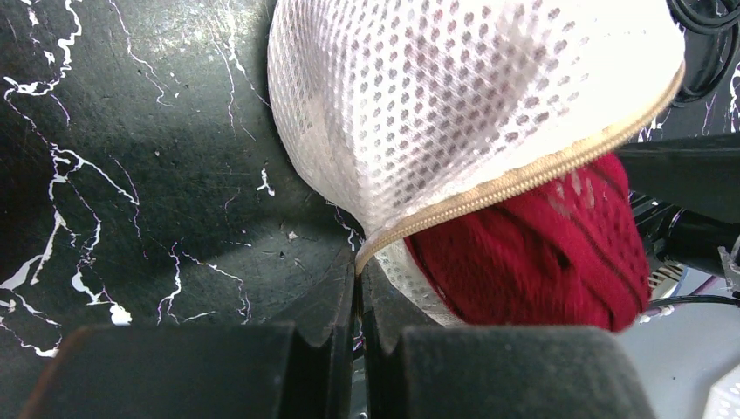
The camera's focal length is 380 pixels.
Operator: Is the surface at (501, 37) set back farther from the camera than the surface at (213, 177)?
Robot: no
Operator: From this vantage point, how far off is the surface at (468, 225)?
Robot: 12.6 centimeters
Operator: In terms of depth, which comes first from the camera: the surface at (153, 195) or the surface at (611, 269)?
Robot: the surface at (611, 269)
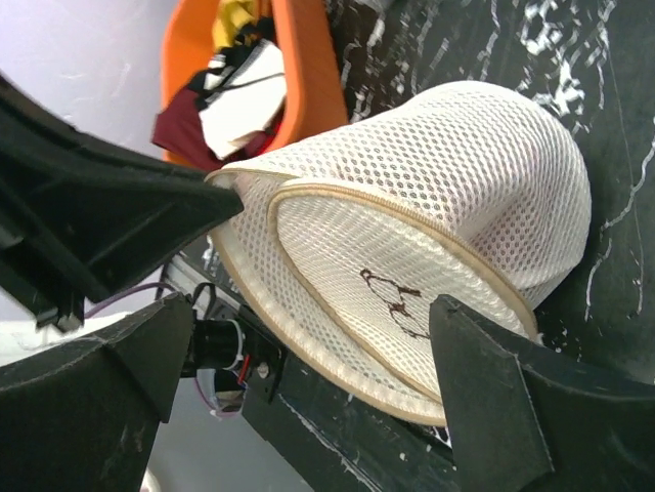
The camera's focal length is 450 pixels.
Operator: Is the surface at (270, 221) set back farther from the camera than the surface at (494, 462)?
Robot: yes
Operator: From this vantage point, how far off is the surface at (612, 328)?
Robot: 27.0 centimeters
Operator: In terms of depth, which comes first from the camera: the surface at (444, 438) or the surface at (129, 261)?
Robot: the surface at (129, 261)
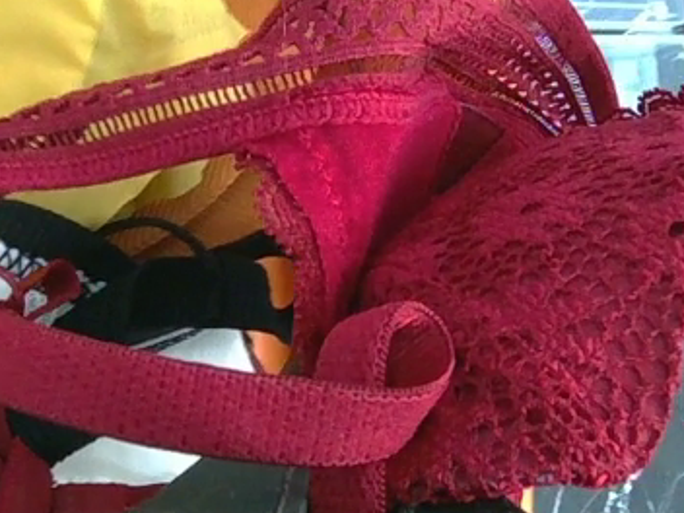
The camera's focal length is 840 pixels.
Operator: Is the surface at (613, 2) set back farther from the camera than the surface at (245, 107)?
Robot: yes
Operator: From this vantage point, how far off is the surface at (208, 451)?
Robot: 8.4 centimeters
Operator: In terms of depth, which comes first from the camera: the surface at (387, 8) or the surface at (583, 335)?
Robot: the surface at (583, 335)
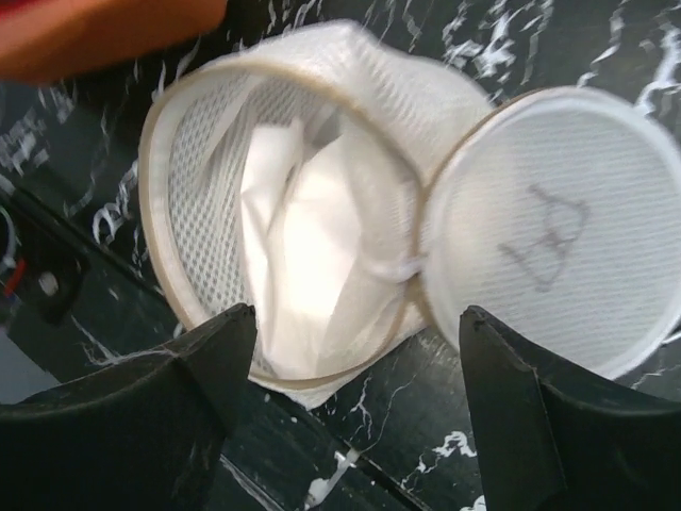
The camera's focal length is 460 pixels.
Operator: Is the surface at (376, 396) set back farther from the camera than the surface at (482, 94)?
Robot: yes
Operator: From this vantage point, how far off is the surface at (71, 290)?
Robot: 43.1 centimeters
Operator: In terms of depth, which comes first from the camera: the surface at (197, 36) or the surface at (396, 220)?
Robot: the surface at (396, 220)
